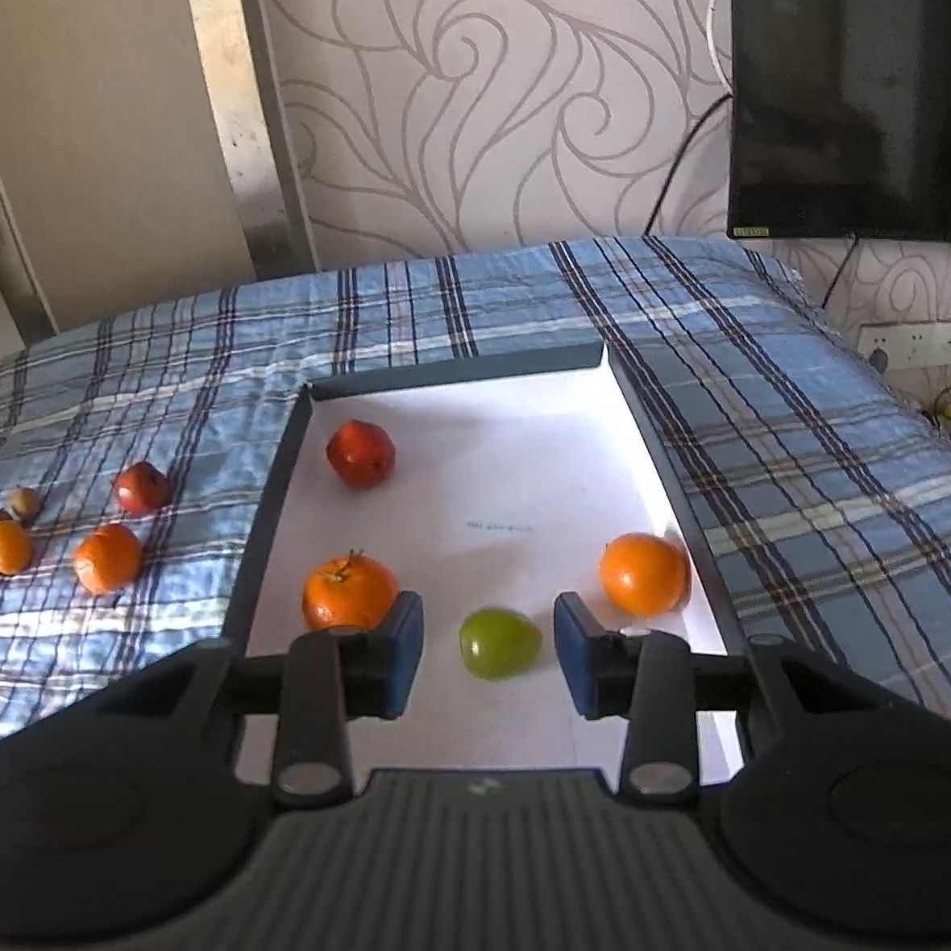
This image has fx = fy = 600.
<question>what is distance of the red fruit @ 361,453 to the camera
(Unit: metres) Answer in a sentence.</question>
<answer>That's 0.29 metres.</answer>
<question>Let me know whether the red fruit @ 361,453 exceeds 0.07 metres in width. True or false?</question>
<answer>False.</answer>
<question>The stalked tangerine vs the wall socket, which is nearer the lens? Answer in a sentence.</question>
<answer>The closer one is the stalked tangerine.</answer>
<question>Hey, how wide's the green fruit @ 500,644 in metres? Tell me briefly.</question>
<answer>Maybe 0.03 metres.</answer>
